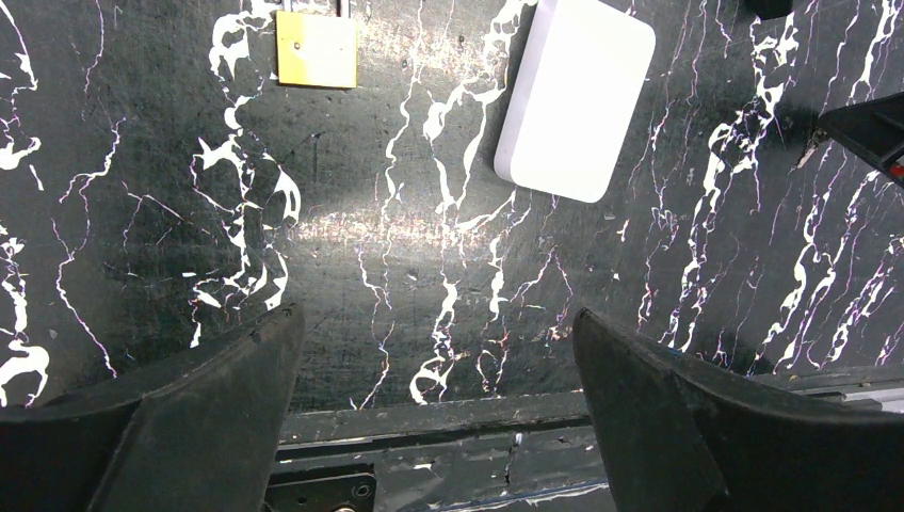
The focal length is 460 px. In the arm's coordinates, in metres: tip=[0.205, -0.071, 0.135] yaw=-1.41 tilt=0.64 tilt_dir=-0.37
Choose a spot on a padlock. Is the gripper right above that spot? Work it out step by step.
Padlock: at (315, 37)
Spot straight below the gripper: (360, 223)
Offset right in the image ≈ -0.019 m
Offset up in the image ≈ 0.093 m
Image right, in the arm's axes = (cos(yaw), sin(yaw)) = (cos(-1.41), sin(-1.41)) = (0.160, -0.987)
Image up, in the arm's axes = (-sin(yaw), cos(yaw)) = (0.987, 0.160)
Move = offset right × image right + offset up × image up = -0.019 × (0.160, -0.987) + 0.093 × (0.987, 0.160) = (0.089, 0.034) m
Target = tip + move = (0.205, -0.071) + (0.089, 0.034) = (0.294, -0.037) m
Distance to move = √(0.089² + 0.034²) = 0.095 m
Lined up (within 0.02 m)? 0.095 ≥ 0.02, so no
